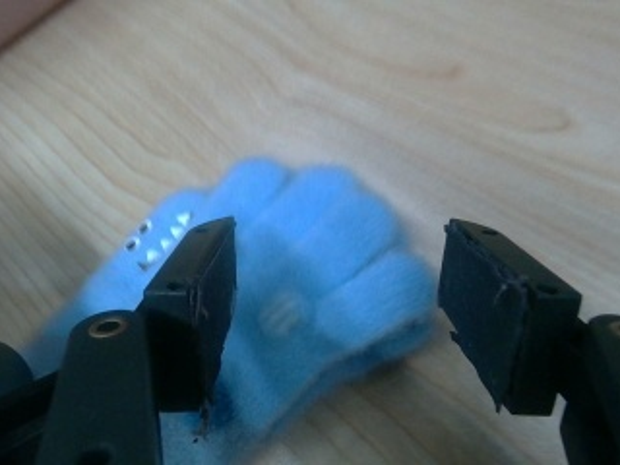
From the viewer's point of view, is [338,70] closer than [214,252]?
No

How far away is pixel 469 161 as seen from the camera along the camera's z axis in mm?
141

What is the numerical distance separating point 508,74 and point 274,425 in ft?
0.47

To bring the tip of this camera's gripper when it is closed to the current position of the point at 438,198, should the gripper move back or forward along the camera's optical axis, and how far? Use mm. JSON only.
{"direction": "forward", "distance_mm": 25}

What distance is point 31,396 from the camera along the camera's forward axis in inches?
2.48

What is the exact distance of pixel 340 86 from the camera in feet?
0.54

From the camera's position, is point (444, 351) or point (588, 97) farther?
point (588, 97)

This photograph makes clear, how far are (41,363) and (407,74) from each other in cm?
15.3

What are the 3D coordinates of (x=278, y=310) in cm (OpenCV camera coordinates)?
(-0.7, 1.8, 9.7)

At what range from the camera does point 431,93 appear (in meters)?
0.16

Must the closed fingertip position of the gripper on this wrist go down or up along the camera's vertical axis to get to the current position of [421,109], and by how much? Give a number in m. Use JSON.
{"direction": "up", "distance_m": 0.051}

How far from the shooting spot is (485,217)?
0.433ft

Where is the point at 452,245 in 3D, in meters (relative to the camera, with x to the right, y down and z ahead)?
(0.031, 0.003, 0.093)

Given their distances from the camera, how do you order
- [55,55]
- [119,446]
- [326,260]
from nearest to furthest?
[119,446]
[326,260]
[55,55]

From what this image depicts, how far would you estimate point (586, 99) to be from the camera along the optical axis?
14.5 centimetres

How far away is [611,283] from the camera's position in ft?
0.39

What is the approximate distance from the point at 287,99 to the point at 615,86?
0.376 feet

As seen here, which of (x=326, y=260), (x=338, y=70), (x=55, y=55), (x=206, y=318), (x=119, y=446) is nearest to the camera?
(x=119, y=446)

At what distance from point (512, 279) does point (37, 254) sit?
15.7 cm

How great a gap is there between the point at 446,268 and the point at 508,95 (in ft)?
0.29

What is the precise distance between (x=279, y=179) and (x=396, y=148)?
47 mm

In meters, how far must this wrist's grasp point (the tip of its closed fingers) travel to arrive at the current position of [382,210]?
0.02

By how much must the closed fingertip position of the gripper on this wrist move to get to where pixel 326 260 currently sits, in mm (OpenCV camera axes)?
(-1, 1, 2)

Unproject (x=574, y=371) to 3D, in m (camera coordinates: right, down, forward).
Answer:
(0.041, 0.022, 0.066)

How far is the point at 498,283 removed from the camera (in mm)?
76

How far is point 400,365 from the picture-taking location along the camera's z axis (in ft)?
0.38

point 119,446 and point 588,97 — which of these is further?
point 588,97
